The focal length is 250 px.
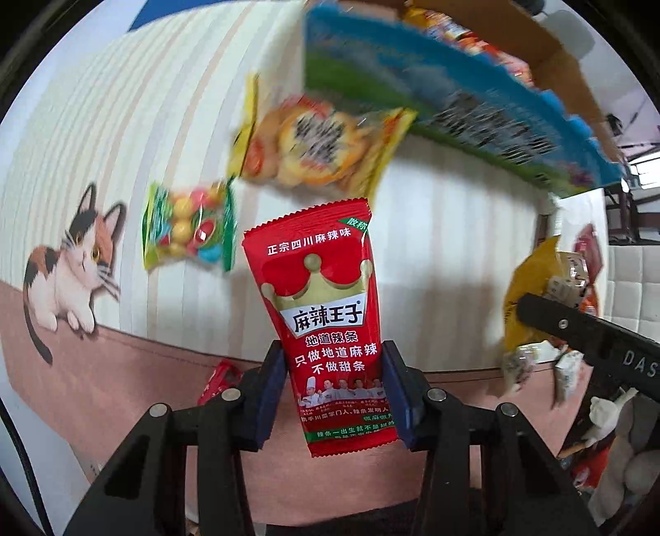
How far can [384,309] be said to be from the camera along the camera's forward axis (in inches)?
7.68

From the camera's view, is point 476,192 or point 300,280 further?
point 476,192

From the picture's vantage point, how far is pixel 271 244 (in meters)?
0.10

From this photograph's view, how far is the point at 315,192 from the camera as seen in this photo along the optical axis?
190 millimetres

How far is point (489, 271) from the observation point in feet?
0.67

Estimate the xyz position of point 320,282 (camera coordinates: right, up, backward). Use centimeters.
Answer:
(-0.4, -0.1, -10.1)

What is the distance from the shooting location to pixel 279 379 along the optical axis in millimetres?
94

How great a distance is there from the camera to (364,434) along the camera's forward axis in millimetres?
103

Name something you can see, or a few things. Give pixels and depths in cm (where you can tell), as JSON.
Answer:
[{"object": "yellow cracker bag", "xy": [318, 144]}, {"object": "small red packet", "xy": [219, 379]}, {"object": "red spicy-strip packet", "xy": [326, 313], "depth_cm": 10.2}, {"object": "candy-ball bag", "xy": [190, 227], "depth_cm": 17.3}]

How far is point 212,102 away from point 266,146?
0.285ft

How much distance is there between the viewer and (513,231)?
20.6cm

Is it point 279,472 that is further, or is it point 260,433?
point 279,472

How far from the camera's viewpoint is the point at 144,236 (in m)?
0.17

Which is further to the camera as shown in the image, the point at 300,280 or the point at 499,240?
the point at 499,240

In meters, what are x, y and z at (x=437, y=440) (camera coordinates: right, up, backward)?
(0.029, -0.043, -0.054)

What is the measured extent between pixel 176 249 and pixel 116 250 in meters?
0.08

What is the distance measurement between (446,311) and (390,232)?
8.3 cm

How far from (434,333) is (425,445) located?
154 millimetres
